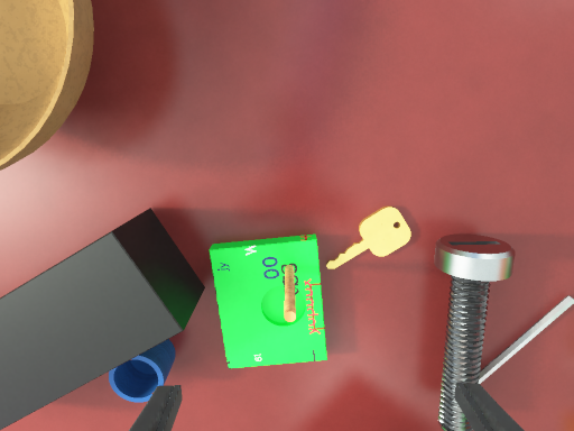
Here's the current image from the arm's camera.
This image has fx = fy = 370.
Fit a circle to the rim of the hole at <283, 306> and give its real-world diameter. 2.6 cm.
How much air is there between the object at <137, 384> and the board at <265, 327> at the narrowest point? 3.4 cm.
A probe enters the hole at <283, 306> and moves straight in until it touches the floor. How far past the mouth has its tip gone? 0.4 cm.
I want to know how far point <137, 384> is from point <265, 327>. 8.6 cm.
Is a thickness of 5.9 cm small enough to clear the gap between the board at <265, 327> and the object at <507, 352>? Yes.
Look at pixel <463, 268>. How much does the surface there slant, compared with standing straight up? 51°.
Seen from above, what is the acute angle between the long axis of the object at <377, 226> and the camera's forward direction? 56°.
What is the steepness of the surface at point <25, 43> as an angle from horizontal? 0°.
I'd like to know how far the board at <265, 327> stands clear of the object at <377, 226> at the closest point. 0.4 cm.
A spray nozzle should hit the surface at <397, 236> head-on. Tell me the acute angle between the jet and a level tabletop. 90°.
